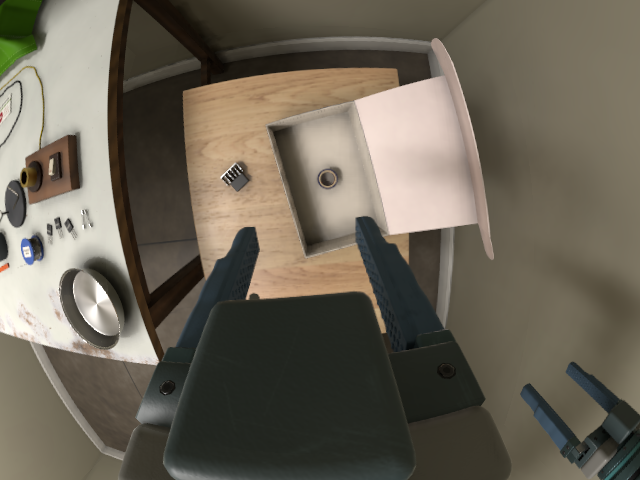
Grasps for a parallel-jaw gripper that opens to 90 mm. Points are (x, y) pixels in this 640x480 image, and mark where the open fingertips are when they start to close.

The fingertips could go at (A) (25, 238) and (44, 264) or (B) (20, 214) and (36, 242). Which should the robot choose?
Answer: A

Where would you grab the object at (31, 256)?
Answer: [[30, 231], [40, 266]]

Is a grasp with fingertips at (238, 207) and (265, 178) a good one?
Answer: No

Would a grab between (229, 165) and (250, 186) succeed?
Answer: Yes

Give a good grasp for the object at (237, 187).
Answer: [[223, 192], [250, 163]]

